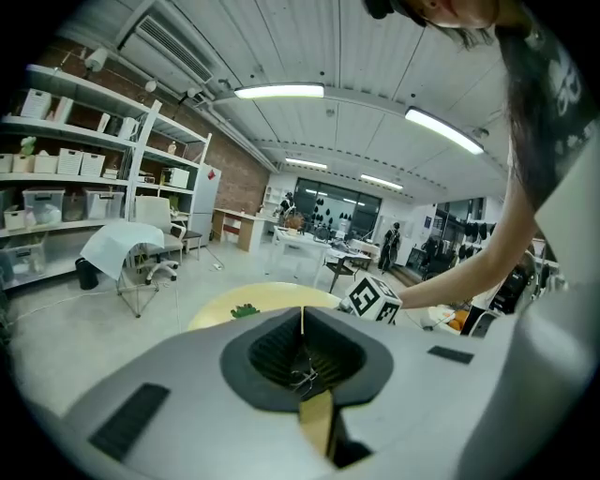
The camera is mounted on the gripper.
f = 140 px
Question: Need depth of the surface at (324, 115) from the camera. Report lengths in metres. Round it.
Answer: Depth: 1.99 m.

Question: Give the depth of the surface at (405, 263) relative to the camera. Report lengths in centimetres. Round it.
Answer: About 424 cm.

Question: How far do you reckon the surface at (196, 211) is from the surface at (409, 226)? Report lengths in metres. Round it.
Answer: Around 5.78 m.

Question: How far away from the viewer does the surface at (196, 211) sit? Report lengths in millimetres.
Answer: I'd estimate 2002 mm.

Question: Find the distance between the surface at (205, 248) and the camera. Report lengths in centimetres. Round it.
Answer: 235 cm, roughly.

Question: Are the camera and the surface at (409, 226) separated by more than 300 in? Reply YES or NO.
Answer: NO

